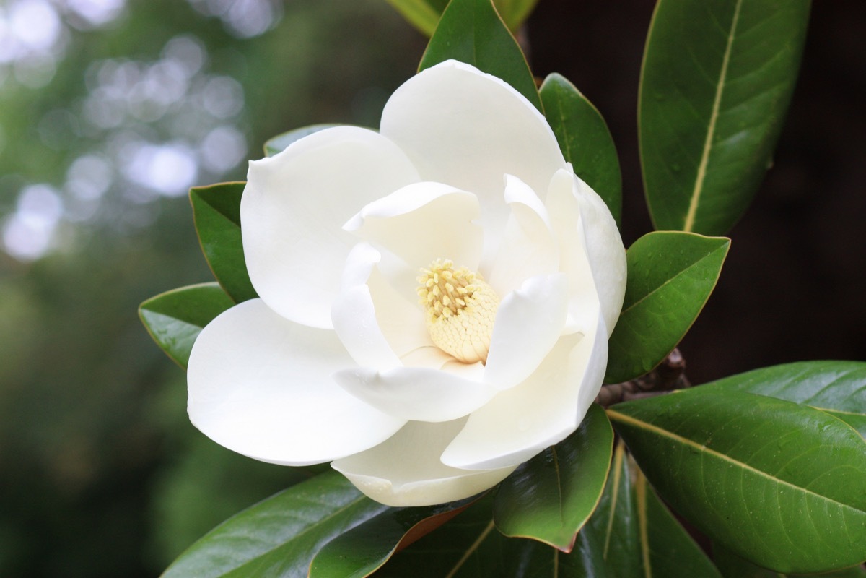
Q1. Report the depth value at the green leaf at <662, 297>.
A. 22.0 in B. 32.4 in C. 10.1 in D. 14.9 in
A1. D

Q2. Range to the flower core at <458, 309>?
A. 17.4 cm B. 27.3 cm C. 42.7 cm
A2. C

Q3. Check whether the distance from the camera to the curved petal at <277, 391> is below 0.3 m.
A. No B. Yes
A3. A

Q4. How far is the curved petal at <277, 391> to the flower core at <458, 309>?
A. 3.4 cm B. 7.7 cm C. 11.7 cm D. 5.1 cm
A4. B

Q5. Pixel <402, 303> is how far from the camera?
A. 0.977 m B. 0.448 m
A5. B

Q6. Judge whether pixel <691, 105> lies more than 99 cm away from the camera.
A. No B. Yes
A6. A

